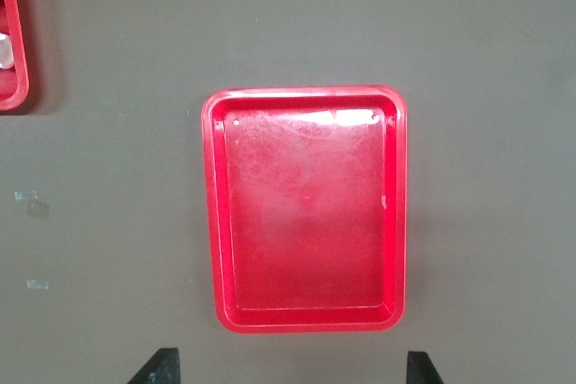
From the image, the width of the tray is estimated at 267 mm.
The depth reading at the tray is 544 mm.
